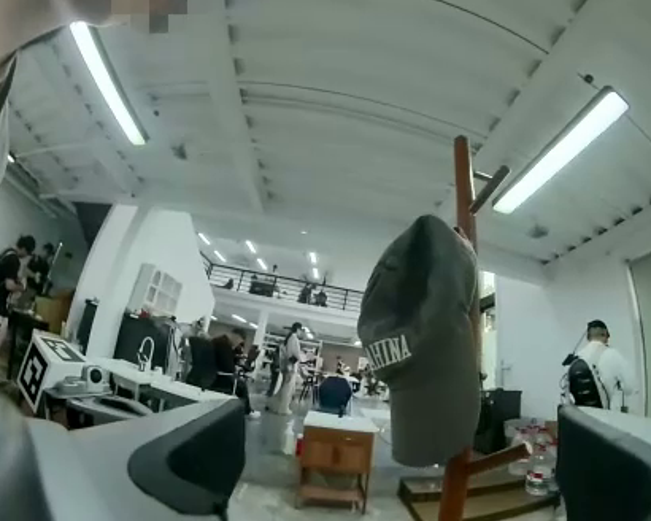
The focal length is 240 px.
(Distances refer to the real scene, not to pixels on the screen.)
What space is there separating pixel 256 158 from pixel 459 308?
8.179 ft

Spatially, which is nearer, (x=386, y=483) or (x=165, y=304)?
(x=386, y=483)

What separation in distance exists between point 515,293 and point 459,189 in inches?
156.40

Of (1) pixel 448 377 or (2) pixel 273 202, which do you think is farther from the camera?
(2) pixel 273 202

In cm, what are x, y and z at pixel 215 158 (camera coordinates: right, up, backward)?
(-115.3, 104.7, -242.5)

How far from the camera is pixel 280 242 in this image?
135.03 inches

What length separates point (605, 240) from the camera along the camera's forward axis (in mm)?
1563

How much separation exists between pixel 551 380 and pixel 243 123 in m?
4.415

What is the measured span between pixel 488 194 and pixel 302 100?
1.773 metres

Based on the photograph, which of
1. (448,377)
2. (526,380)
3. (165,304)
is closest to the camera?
(448,377)

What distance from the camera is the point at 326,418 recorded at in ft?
6.331

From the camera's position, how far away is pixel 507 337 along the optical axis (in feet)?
9.984

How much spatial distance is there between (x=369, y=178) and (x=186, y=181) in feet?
7.309

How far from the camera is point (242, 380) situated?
3.011 meters

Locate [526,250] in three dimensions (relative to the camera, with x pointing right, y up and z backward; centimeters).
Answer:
(257.2, 21.0, -243.2)

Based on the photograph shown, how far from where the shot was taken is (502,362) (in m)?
2.979

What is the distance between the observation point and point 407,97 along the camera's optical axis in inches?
55.68

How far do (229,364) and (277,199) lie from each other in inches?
80.12

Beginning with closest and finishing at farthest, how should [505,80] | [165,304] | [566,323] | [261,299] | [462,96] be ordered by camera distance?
[505,80]
[462,96]
[566,323]
[165,304]
[261,299]

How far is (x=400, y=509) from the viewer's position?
1.404 metres

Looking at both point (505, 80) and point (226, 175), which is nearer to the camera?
point (505, 80)

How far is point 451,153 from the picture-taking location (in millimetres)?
1673

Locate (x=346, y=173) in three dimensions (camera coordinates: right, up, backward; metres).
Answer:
(0.181, 0.819, -2.244)
